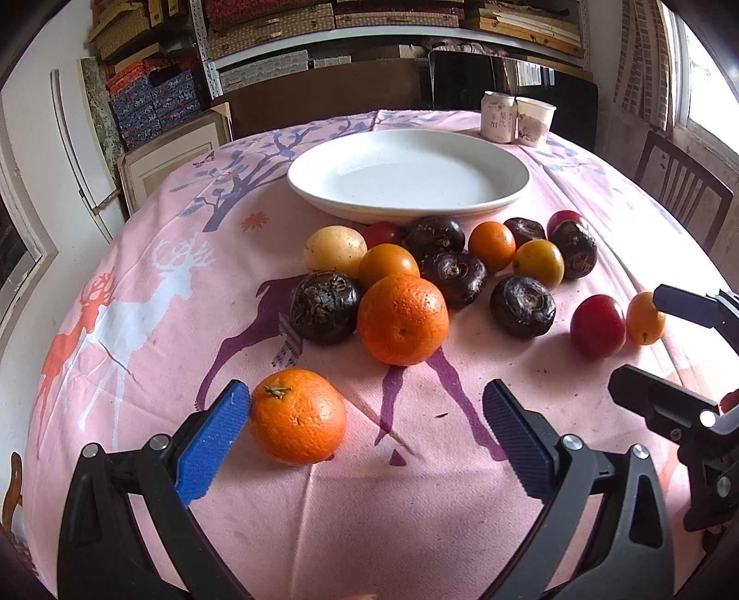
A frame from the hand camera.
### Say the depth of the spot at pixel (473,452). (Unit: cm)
Approx. 11.4 cm.

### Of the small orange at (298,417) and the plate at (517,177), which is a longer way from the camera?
The plate.

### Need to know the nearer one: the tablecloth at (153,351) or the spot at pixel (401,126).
The tablecloth at (153,351).

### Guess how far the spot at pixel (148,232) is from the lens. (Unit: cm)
Approx. 29.4 cm.

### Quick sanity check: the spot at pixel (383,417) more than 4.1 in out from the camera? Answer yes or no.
Yes.

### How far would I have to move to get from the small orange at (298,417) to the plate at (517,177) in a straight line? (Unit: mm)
Approx. 294 mm.

